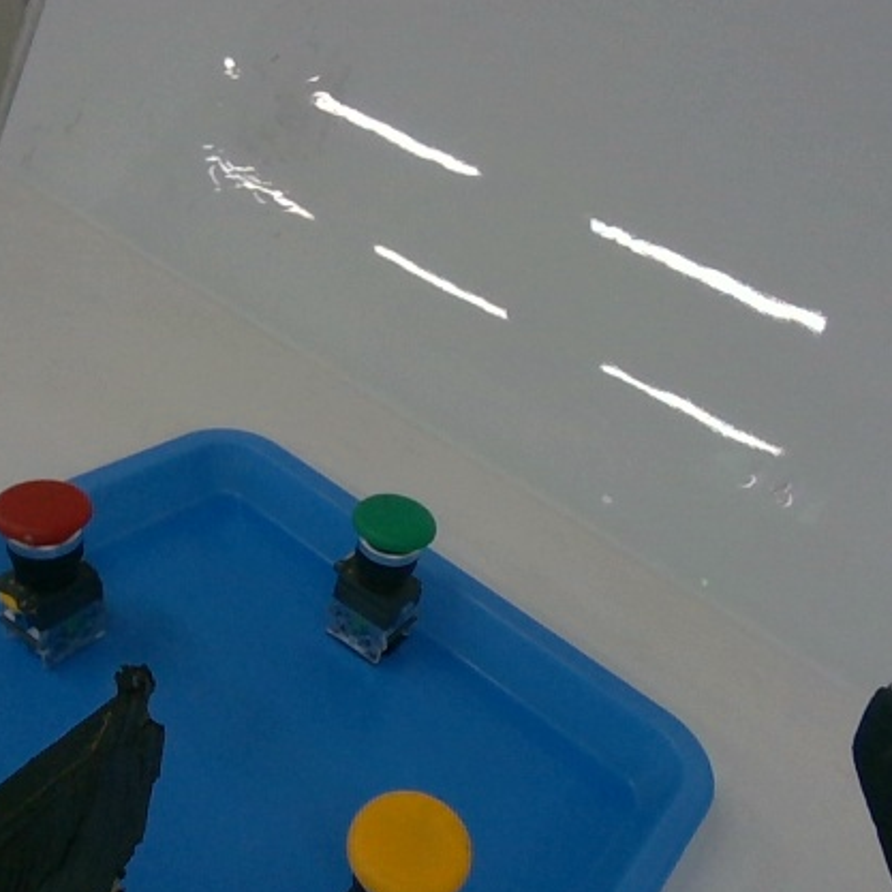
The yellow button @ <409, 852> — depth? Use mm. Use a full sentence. The yellow button @ <409, 852> appears at a camera distance of 256 mm.
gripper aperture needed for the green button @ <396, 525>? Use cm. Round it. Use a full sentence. To fit around the green button @ <396, 525>, the fingers should spread 4 cm.
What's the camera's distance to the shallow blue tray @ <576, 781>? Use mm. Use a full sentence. In camera coordinates, the shallow blue tray @ <576, 781> has a depth of 387 mm.
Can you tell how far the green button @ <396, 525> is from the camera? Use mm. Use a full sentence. The z-distance from the camera to the green button @ <396, 525> is 381 mm.
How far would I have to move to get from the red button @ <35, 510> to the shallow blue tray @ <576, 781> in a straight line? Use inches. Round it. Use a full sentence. The 3D distance between the red button @ <35, 510> and the shallow blue tray @ <576, 781> comes to 10 in.
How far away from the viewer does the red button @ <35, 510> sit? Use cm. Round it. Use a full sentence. From the viewpoint of this photo, the red button @ <35, 510> is 34 cm away.
